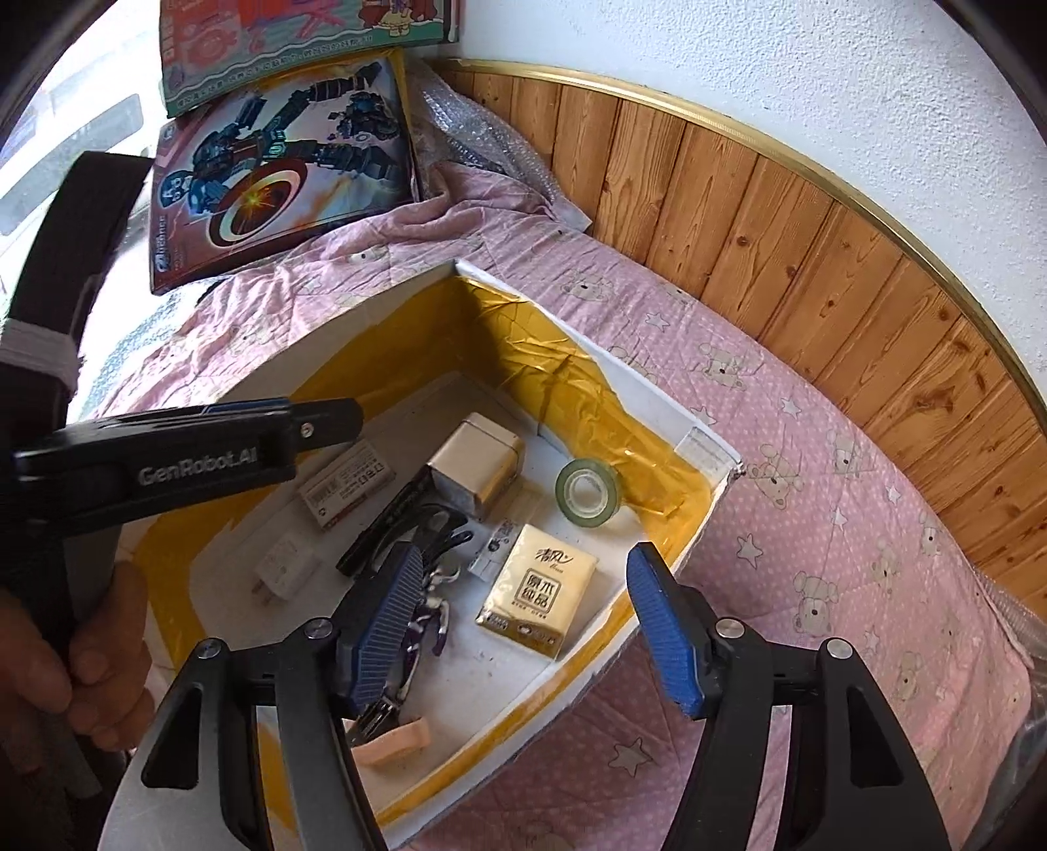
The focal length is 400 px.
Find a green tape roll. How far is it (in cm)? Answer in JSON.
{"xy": [586, 491], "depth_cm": 27.8}
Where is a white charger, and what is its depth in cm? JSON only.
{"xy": [285, 572], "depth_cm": 22.5}
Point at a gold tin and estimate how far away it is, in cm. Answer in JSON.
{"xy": [476, 463], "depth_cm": 25.4}
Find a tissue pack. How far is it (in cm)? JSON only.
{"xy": [540, 591], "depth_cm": 23.2}
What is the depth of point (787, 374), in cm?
39.0
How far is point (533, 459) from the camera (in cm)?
31.1
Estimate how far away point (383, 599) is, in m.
0.09
